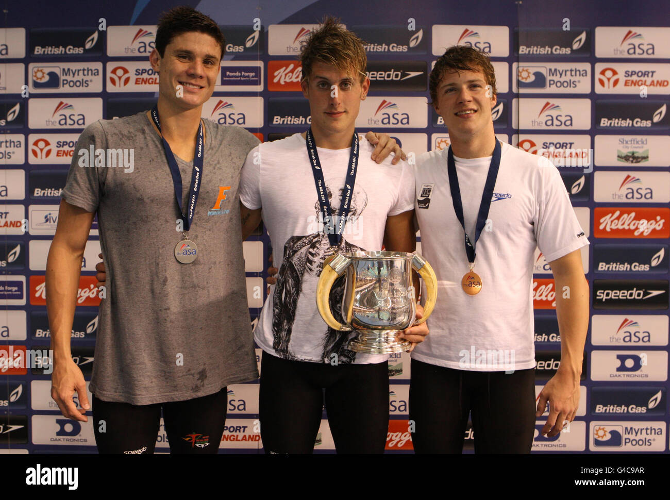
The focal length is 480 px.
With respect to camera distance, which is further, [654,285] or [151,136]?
[654,285]

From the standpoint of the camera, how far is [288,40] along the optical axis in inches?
108

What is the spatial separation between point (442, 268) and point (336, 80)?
0.80 metres

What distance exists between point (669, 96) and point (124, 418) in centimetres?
324

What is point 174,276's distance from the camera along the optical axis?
1.76 metres

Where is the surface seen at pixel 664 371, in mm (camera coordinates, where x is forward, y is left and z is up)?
(2873, -1969, -726)

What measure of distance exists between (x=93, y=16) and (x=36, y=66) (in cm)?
43

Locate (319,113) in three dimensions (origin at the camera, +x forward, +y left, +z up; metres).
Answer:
(1.79, 0.06, 0.51)

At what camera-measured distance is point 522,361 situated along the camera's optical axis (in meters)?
1.80

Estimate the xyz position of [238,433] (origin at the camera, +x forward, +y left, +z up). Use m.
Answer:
(2.99, 0.60, -1.14)

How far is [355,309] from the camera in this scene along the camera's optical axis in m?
1.61

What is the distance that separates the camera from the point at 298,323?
5.83 ft

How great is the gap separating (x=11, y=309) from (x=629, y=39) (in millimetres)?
3913

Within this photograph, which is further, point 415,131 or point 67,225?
point 415,131

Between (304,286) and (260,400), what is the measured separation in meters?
0.47

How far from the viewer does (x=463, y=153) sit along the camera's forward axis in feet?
6.16

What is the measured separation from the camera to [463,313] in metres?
1.79

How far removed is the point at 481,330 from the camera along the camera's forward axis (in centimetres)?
178

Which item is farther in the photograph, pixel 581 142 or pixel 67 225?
pixel 581 142

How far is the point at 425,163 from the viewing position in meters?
1.95

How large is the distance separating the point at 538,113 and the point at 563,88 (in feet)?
0.65
